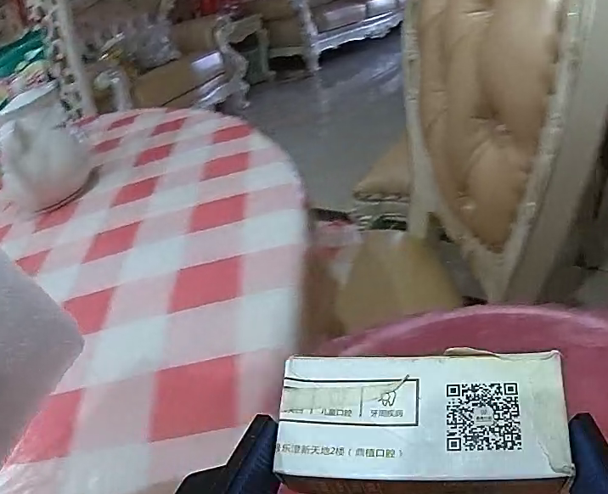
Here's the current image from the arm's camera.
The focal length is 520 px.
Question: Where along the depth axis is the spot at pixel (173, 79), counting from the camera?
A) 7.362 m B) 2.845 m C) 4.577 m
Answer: B

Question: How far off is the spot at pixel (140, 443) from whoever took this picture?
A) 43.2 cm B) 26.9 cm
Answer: B

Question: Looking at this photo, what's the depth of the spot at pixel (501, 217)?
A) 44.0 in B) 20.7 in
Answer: B

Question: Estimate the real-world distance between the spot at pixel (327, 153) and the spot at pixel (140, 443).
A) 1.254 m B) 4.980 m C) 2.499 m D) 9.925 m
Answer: C

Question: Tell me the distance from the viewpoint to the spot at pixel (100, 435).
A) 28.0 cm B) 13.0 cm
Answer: A

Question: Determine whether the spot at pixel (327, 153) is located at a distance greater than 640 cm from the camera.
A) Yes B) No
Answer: B

